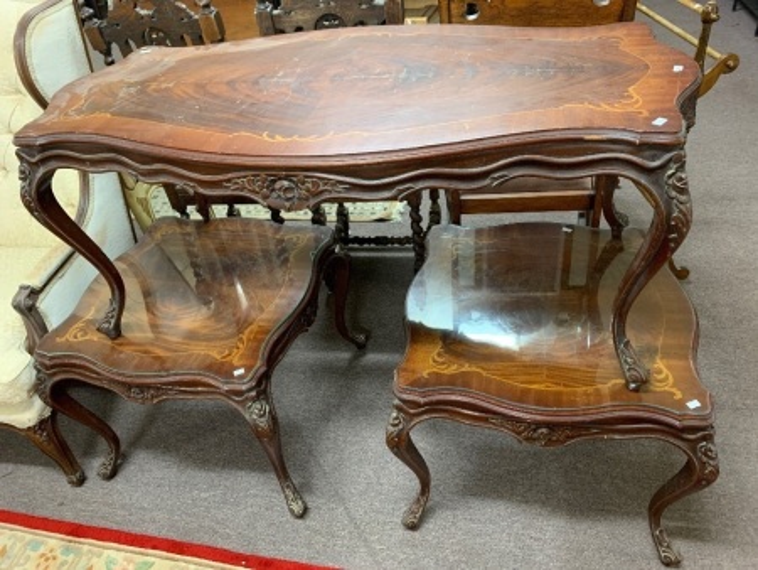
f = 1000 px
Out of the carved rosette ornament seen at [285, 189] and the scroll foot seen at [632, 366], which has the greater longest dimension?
The carved rosette ornament.
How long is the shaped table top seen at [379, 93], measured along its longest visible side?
1.10 m.
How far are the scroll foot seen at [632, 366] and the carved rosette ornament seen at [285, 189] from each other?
0.61 m.
